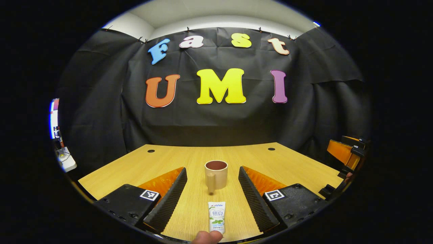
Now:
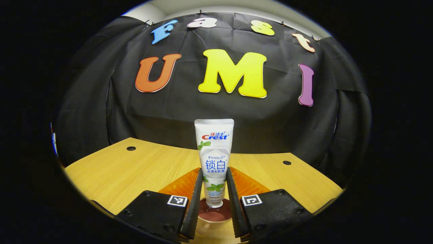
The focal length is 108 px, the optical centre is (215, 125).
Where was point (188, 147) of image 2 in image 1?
[195, 146]
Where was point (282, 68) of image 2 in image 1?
[258, 76]
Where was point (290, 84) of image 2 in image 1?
[264, 89]
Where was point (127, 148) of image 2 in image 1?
[148, 151]
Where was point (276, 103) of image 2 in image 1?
[254, 105]
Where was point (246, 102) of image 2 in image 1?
[232, 107]
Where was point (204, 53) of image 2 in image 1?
[197, 73]
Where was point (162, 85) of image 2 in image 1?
[170, 101]
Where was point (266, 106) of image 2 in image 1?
[246, 108]
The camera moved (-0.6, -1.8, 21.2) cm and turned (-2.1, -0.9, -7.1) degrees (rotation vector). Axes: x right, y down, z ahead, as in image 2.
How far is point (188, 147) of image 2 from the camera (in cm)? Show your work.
In image 1: (195, 146)
Lens distortion: too large to triangulate
Estimated depth ~ 54.8 cm
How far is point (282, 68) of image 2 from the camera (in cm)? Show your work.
In image 1: (258, 76)
Lens distortion: too large to triangulate
Estimated depth ~ 45.4 cm
